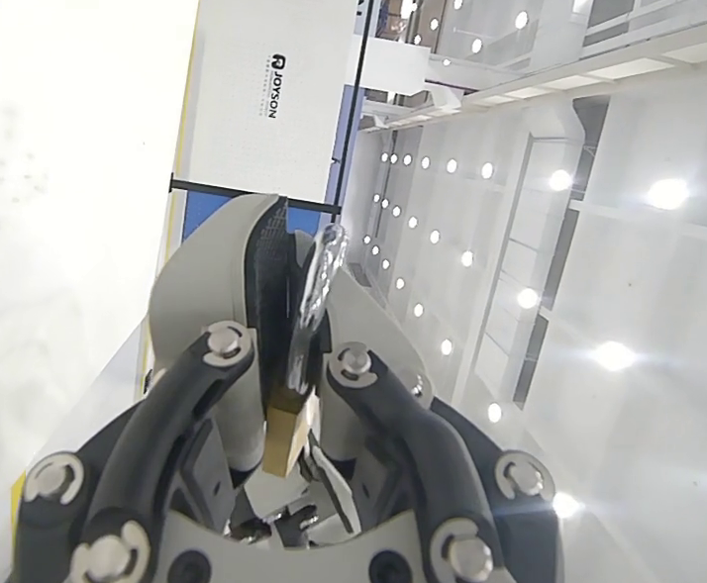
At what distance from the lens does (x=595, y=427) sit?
335.48 inches

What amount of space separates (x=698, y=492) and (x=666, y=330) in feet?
7.764

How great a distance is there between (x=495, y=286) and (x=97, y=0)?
10252 mm

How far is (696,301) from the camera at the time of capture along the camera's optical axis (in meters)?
7.529

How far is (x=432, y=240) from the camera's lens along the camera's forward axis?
11326 mm

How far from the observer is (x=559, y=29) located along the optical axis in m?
8.349

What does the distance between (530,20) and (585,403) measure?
710.8 cm

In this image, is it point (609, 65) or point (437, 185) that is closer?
point (609, 65)

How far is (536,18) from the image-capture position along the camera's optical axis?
879.9 centimetres

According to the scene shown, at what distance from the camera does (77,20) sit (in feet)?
0.966

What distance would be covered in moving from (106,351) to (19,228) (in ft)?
1.038

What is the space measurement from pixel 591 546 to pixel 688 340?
11.946ft

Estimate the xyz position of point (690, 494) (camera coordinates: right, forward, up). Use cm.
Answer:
(490.2, 738.7, -295.4)

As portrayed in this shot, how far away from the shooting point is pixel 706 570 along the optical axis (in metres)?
7.093

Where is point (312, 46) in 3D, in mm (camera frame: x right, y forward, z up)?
(-256, 2902, 1580)

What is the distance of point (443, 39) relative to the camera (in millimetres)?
10543

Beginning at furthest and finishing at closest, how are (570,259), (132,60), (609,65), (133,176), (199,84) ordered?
(570,259), (609,65), (199,84), (133,176), (132,60)

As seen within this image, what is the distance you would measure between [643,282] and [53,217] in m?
9.251

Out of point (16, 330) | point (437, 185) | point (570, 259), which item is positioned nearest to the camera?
point (16, 330)

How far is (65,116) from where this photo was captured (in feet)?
1.030

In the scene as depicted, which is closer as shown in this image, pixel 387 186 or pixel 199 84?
pixel 199 84

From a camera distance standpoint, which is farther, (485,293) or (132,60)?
(485,293)

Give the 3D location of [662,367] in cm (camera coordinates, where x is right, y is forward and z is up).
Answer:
(480.2, 783.6, -117.8)
